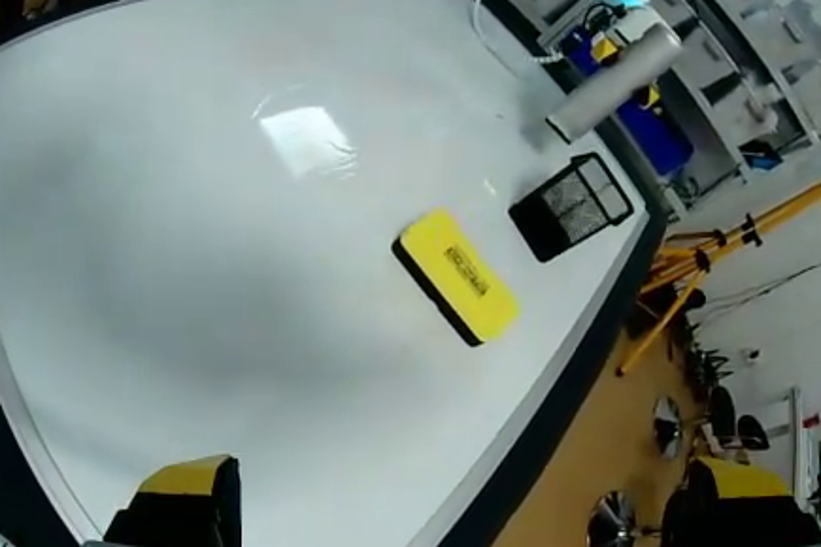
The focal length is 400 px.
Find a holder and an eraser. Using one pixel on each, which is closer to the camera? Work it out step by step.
Holder: pixel (572, 202), depth: about 38.1 cm
Eraser: pixel (455, 276), depth: about 31.0 cm
Compare the depths: 31.0 < 38.1
Closer: eraser
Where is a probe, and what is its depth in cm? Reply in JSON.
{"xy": [610, 80], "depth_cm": 37.3}
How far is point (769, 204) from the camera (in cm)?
179.9
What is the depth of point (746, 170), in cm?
152.2
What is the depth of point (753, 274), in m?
2.05
